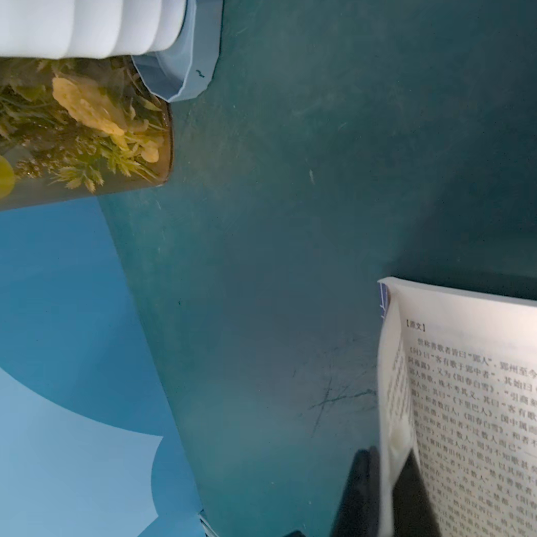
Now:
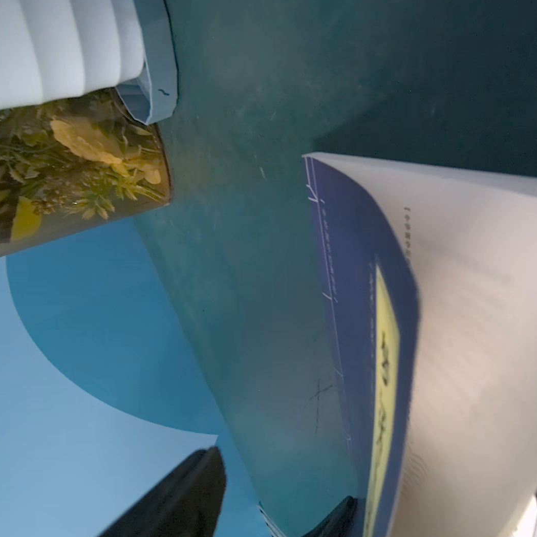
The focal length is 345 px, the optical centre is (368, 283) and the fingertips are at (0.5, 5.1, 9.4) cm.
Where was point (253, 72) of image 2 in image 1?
[327, 78]
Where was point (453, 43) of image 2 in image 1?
out of view
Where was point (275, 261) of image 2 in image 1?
[301, 266]
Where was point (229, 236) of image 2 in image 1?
[243, 232]
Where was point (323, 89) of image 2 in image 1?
[417, 113]
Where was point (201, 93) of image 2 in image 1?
[247, 83]
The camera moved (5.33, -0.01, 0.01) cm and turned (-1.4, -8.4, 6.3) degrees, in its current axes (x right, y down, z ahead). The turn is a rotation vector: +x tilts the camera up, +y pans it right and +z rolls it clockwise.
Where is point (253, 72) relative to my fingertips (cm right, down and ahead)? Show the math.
Match in image 1: (327, 78)
Lens distortion: small
With the camera's turn undone = (327, 78) rotated by (1.4, 8.4, -6.3) degrees = (355, 72)
Disparity in x = 355 - 253 = 102 px
Pixels from centre = 355 - 368 = -13 px
Depth = (focal length * move right - pixels from centre * move ahead) / disparity = (345 * 5.33 - (-13) * 0.01) / 102 = (1838.85 - (-0.13)) / 102 = 1838.98 / 102 = 18.0 cm
Right of the camera: about -6.1 cm
Down from the camera: about -10.3 cm
Offset = (right, down, depth) - fingertips = (-6.1, -10.3, 18.0) - (0.5, 5.1, 9.4) = (-6.6, -15.4, 8.6) cm
Between the fingers? no
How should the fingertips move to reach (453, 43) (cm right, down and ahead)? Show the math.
Match in image 1: out of view, so can't triangulate
Estimated depth: about 9.8 cm
Right of the camera: about 2.4 cm
Down from the camera: about -6.3 cm
Offset = (right, down, depth) - fingertips = (2.4, -6.3, 9.8) - (0.5, 5.1, 9.4) = (1.9, -11.4, 0.4) cm
Between the fingers? no
